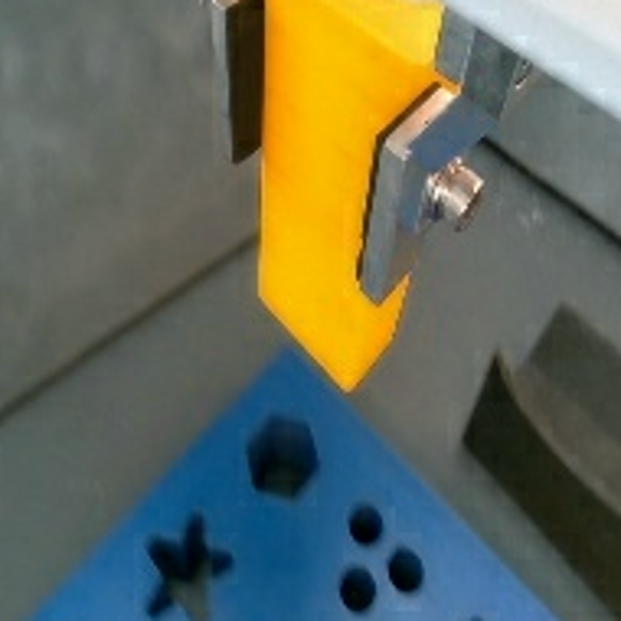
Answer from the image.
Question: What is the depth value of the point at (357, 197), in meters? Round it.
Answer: 0.14 m

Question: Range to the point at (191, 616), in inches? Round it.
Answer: 11 in

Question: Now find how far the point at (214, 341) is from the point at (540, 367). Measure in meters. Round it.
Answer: 0.25 m

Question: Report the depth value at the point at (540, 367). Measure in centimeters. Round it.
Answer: 39 cm

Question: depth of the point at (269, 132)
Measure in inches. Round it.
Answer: 6 in

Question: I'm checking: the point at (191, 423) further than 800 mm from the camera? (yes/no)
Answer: No

